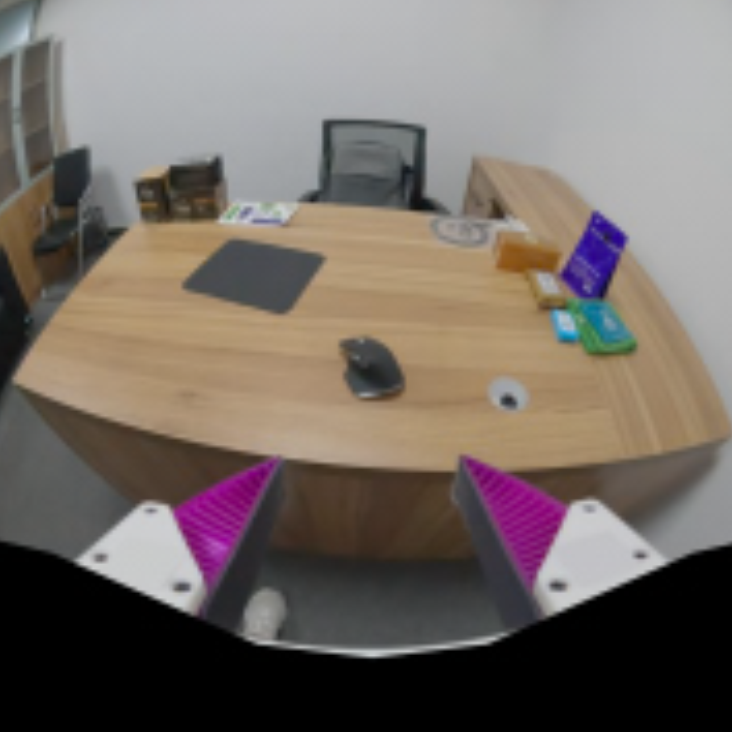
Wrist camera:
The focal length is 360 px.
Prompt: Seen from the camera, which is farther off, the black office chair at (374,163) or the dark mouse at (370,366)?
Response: the black office chair

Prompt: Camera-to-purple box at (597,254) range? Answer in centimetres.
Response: about 67.3 cm

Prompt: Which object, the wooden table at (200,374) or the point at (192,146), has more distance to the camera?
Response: the point at (192,146)

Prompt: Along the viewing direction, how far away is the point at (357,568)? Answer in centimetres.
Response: about 102.5 cm

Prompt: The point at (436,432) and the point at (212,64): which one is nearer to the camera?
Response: the point at (436,432)

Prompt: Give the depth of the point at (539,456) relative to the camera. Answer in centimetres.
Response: about 47.5 cm

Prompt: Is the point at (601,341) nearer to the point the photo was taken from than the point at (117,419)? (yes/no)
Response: no

